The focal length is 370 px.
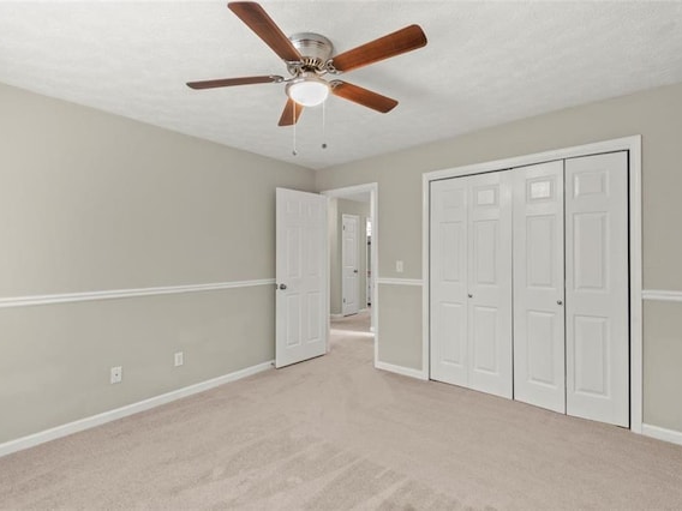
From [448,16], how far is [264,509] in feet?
8.63

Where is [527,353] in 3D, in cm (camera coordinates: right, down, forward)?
(162, 85, 326)

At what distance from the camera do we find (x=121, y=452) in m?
2.44

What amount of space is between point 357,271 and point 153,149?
5.27m

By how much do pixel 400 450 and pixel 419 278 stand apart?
72.6 inches

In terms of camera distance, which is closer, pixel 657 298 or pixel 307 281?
pixel 657 298

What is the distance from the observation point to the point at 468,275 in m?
3.62

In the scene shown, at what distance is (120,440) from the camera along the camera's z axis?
260cm

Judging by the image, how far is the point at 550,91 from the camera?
269 cm

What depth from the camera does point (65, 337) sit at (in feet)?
8.87

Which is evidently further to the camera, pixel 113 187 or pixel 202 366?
pixel 202 366

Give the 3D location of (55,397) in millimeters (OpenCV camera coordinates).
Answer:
(-2072, 1033, 2650)

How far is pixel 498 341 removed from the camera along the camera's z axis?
3.44m

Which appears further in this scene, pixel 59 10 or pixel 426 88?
pixel 426 88

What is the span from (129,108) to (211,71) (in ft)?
3.38

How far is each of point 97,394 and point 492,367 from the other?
132 inches

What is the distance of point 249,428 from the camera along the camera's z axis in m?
2.77

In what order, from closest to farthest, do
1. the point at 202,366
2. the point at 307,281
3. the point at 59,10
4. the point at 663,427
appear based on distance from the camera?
the point at 59,10 → the point at 663,427 → the point at 202,366 → the point at 307,281

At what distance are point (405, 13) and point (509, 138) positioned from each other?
77.8 inches

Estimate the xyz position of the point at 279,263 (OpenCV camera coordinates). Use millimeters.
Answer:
(-711, 89, 4229)

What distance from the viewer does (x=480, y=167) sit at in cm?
350

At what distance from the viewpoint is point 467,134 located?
360 cm

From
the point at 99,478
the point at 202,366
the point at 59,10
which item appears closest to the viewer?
the point at 59,10
